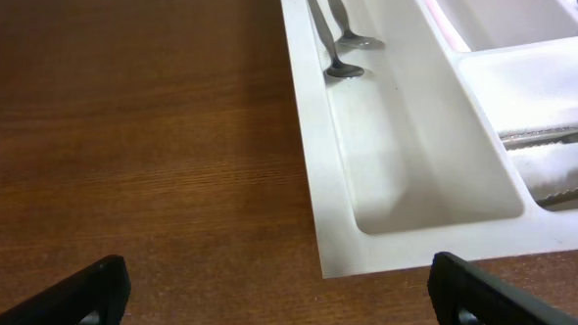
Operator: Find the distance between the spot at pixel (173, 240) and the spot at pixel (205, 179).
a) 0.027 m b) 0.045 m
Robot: b) 0.045 m
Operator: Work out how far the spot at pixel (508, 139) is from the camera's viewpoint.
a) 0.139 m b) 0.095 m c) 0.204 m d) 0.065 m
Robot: c) 0.204 m
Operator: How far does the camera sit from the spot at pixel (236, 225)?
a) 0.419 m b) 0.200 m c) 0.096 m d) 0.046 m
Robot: b) 0.200 m
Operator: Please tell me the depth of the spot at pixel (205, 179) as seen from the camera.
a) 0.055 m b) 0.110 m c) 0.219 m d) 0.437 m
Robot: c) 0.219 m
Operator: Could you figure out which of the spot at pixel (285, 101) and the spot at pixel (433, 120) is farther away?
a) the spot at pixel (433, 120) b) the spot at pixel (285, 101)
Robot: b) the spot at pixel (285, 101)
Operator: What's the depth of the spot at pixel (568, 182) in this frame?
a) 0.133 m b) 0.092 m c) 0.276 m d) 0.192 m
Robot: d) 0.192 m
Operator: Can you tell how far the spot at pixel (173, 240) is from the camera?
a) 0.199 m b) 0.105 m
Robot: a) 0.199 m
